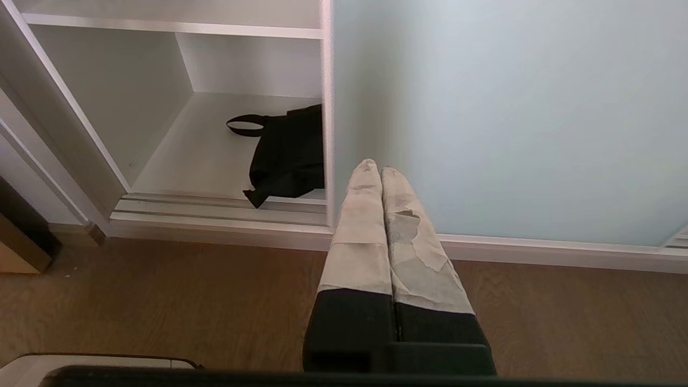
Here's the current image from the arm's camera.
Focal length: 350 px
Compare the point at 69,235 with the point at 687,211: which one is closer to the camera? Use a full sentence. Comparing the point at 69,235 with the point at 687,211, the nearer to the camera is the point at 687,211.
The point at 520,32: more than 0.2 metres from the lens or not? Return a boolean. True
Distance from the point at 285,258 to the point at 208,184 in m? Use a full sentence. Between the point at 208,184 and the point at 285,258, the distance is 0.281 metres.
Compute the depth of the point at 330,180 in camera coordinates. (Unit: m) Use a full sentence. In this image, the depth of the point at 330,180 is roughly 0.687 metres.
